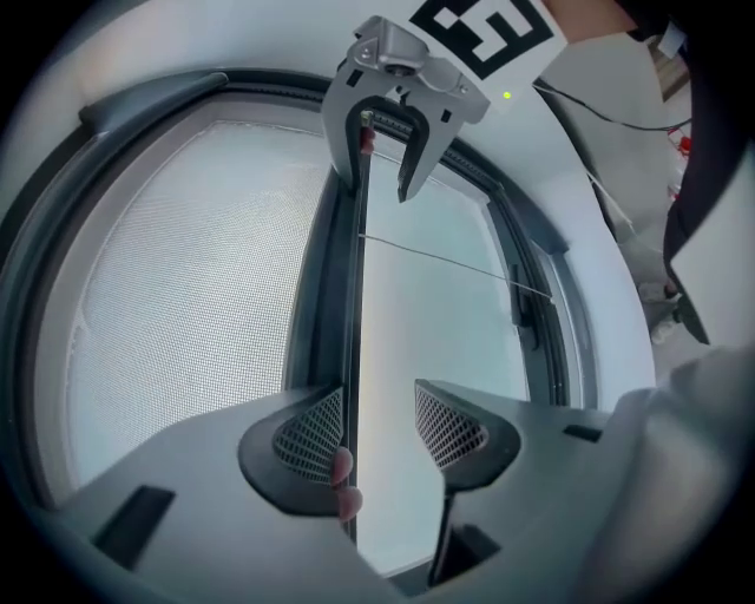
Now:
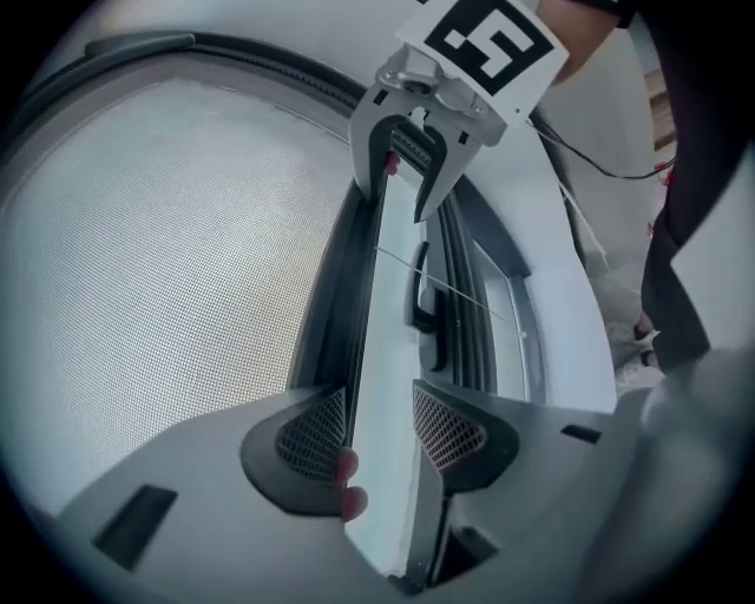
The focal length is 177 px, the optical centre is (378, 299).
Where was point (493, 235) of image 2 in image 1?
[534, 221]
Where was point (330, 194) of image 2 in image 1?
[439, 234]
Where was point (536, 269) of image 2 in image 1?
[572, 244]
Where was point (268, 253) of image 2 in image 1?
[435, 299]
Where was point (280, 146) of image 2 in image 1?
[385, 195]
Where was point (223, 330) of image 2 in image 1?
[436, 359]
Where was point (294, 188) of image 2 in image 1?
[419, 237]
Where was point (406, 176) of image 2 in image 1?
[466, 191]
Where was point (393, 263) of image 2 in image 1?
[489, 280]
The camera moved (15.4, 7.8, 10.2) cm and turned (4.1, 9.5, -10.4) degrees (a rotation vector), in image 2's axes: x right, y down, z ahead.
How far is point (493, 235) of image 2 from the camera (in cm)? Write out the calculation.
In image 1: (534, 221)
Lens distortion: too large to triangulate
Depth ≈ 58.6 cm
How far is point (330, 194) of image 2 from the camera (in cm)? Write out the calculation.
In image 1: (439, 234)
Lens distortion: too large to triangulate
Depth ≈ 24.5 cm
